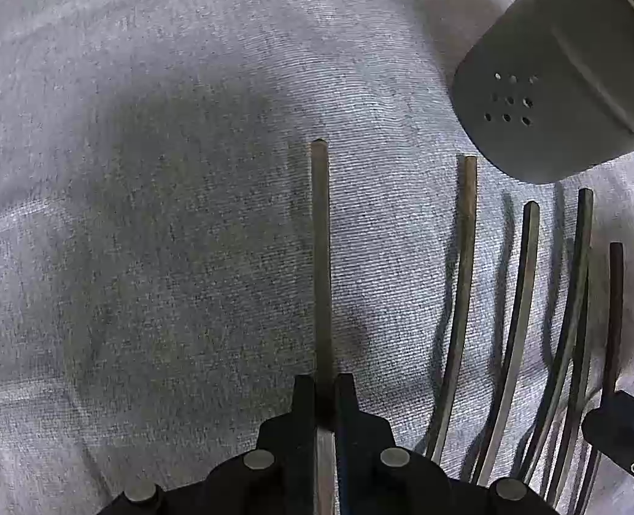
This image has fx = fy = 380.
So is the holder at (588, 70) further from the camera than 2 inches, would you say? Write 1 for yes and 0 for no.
1
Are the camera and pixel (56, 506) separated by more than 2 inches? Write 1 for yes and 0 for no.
1
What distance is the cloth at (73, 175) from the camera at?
Along the camera's viewing axis, the cloth at (73, 175) is 4.8 inches out.
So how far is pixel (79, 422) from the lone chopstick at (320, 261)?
The estimated distance from the lone chopstick at (320, 261) to pixel (79, 422) is 4.3 inches.
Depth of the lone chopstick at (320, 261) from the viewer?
The depth of the lone chopstick at (320, 261) is 5.2 inches.
